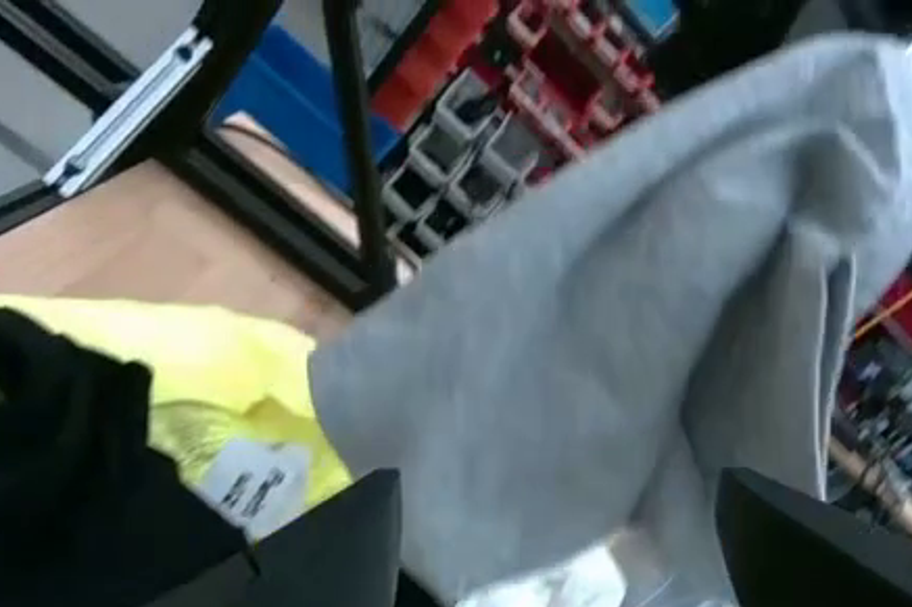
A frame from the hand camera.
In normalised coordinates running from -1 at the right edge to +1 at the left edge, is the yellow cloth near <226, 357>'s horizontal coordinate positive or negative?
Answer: positive
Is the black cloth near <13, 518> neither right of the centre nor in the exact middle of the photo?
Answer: yes
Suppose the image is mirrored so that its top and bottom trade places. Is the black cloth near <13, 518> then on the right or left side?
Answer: left
